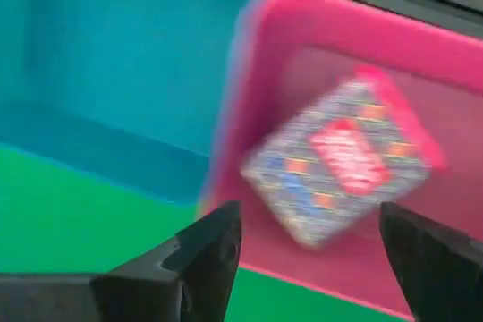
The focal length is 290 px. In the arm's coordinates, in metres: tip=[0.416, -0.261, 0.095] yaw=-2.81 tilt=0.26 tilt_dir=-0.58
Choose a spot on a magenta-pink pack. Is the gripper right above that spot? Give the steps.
Magenta-pink pack: at (343, 165)
Going straight down, the gripper lands at: (318, 186)
Offset right in the image ≈ 0.012 m
Offset up in the image ≈ 0.012 m
Image right, in the arm's axes = (cos(yaw), sin(yaw)) = (cos(-2.81), sin(-2.81)) = (-0.946, -0.326)
Image up, in the arm's axes = (-sin(yaw), cos(yaw)) = (0.326, -0.946)
Move = offset right × image right + offset up × image up = 0.012 × (-0.946, -0.326) + 0.012 × (0.326, -0.946) = (-0.007, -0.015) m
Goal = tip + move = (0.416, -0.261) + (-0.007, -0.015) = (0.409, -0.276) m
Length of the move = √((-0.007)² + (-0.015)²) = 0.017 m
Lined up (within 0.02 m)? 0.017 < 0.02, so yes
